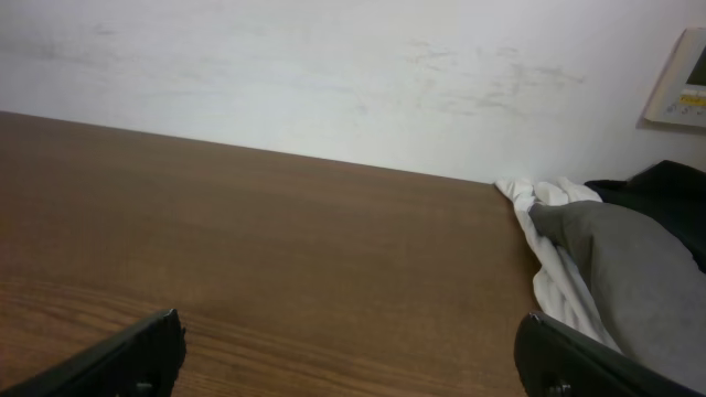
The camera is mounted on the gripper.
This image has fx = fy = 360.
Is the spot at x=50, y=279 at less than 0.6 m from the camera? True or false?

True.

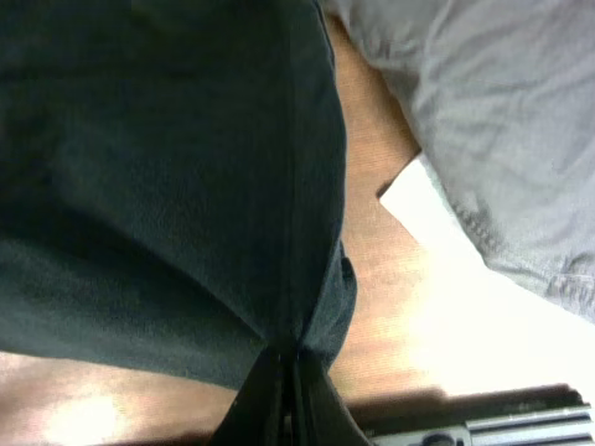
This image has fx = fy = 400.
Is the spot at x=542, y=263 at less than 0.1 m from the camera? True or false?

False.

